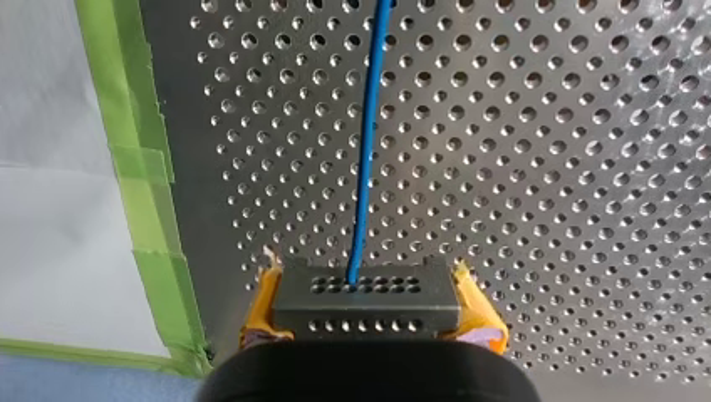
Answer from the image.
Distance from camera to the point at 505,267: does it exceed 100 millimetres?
yes
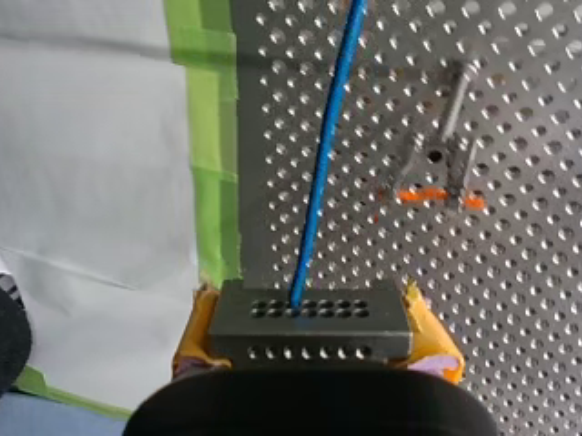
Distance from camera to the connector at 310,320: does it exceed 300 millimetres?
no
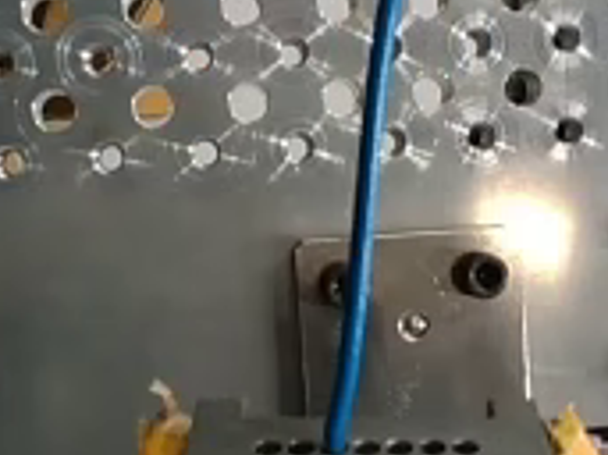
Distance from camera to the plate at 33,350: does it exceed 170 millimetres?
yes
